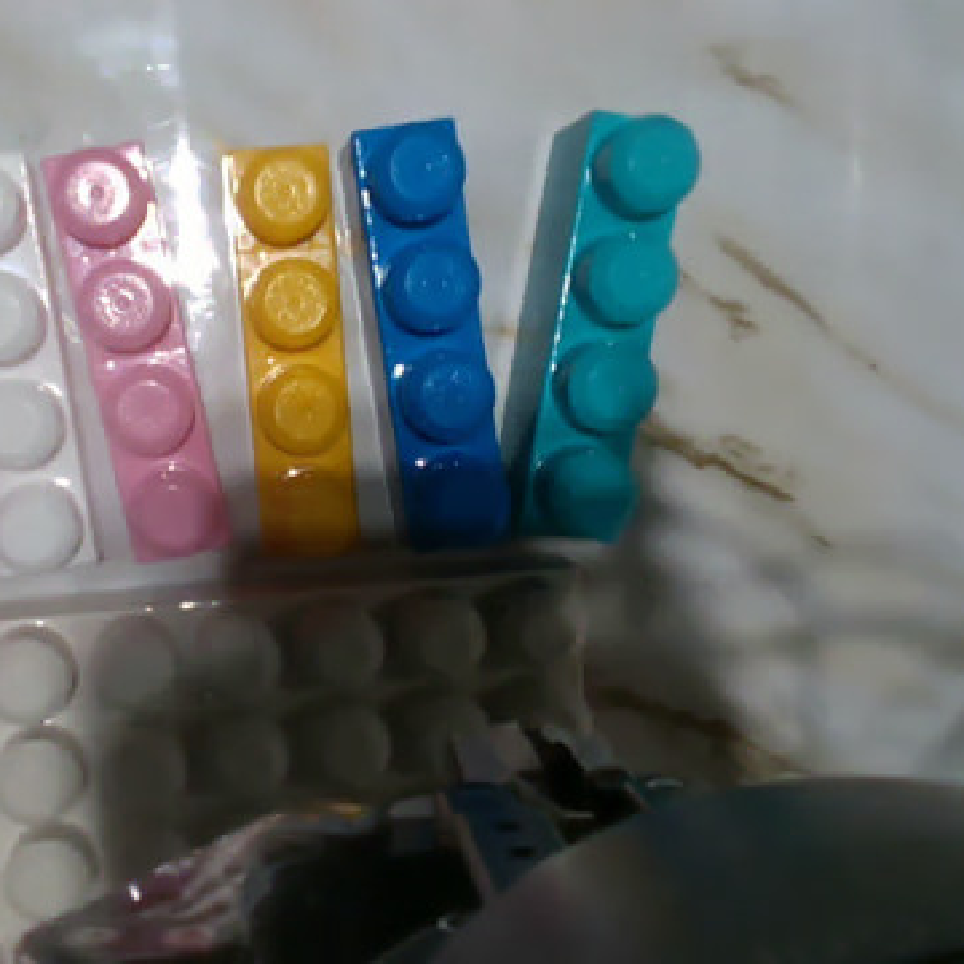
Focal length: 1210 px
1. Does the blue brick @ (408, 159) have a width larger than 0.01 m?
yes
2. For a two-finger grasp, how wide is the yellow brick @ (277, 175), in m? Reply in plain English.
About 0.029 m.
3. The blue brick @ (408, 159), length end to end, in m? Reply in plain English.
close to 0.121 m
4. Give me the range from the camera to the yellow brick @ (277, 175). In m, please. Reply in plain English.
0.354 m or so.
